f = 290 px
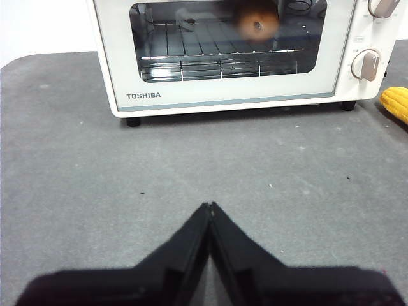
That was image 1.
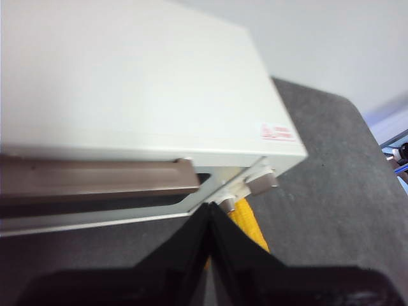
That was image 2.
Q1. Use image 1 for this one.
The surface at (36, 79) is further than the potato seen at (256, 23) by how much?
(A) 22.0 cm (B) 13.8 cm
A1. A

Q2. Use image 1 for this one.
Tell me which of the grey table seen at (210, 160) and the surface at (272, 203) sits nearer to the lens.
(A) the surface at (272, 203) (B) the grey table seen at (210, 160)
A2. A

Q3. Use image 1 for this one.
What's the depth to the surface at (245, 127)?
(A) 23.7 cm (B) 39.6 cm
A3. B

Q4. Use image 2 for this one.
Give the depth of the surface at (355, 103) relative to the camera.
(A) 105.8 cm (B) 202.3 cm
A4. A

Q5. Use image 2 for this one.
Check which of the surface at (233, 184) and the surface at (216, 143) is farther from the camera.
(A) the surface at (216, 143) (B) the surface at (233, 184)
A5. B

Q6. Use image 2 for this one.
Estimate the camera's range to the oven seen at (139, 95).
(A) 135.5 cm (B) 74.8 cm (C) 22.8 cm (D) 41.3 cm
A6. C

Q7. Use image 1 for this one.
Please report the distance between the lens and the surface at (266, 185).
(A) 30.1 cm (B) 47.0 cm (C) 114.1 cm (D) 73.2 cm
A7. A

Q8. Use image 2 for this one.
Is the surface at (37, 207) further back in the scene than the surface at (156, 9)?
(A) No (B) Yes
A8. A

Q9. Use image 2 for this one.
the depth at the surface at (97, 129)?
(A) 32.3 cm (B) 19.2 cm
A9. B

